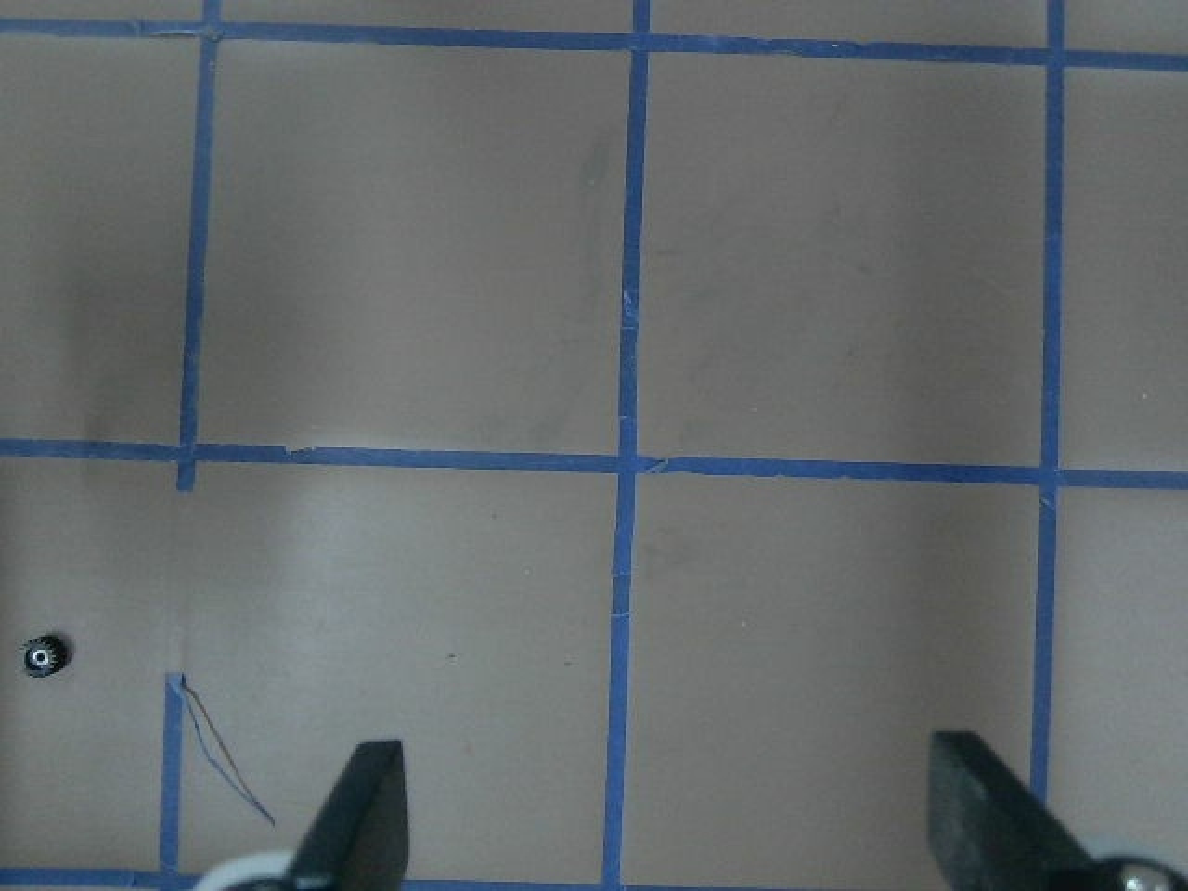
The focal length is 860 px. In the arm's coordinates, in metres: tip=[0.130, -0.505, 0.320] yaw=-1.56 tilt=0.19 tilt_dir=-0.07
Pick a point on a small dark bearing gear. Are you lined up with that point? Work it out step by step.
Small dark bearing gear: at (47, 654)
Spot straight below the gripper: (614, 597)
Error right in the picture ≈ -0.313 m
Error up in the picture ≈ -0.025 m
Picture right, in the arm's axes = (cos(yaw), sin(yaw)) = (cos(-1.56), sin(-1.56)) = (0.011, -1.000)
Picture up, in the arm's axes = (-sin(yaw), cos(yaw)) = (1.000, 0.011)
Move = error right * picture right + error up * picture up = -0.313 * (0.011, -1.000) + (-0.025) * (1.000, 0.011) = (-0.028, 0.313) m
Target = tip + move = (0.130, -0.505) + (-0.028, 0.313) = (0.102, -0.192) m
Length of the move = sqrt((-0.028)^2 + 0.313^2) = 0.314 m
Lined up (within 0.02 m)? 0.314 >= 0.02, so no
